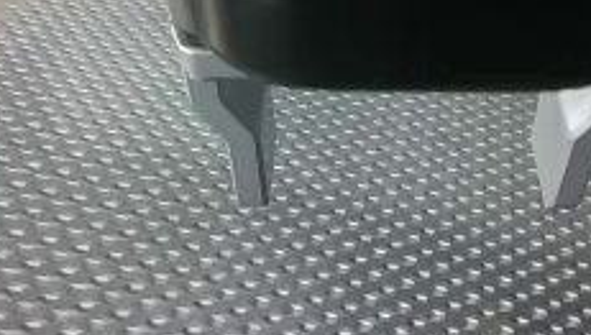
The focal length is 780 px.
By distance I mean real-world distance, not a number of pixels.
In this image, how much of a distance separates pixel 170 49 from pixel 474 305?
0.338 metres

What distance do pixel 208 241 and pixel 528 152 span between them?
10.20 inches

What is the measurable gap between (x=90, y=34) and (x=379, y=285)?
1.134 ft

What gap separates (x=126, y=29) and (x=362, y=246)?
30.9 centimetres

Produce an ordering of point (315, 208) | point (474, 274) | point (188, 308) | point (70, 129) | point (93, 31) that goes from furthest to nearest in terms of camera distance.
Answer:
point (93, 31), point (70, 129), point (315, 208), point (474, 274), point (188, 308)

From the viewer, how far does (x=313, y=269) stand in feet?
1.544

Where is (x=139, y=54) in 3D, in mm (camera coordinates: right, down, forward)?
(-126, -92, 640)

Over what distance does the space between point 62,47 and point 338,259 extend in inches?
12.10

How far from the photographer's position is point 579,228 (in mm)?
521

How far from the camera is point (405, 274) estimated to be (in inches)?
18.60

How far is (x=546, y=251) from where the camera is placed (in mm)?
499

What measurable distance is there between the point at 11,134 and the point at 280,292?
22.6 centimetres

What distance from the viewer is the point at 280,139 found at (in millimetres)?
570

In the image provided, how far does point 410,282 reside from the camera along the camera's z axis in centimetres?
47.0

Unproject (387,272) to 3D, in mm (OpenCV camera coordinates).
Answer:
(56, 64, 473)

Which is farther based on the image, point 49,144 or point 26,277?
point 49,144

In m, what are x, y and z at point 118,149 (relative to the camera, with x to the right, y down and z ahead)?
(-0.121, -0.012, 0.544)

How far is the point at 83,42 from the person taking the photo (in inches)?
25.53

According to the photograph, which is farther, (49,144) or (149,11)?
(149,11)

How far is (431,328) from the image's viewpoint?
441mm

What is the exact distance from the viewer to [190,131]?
566mm

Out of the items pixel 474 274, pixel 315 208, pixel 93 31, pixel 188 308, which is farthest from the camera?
pixel 93 31
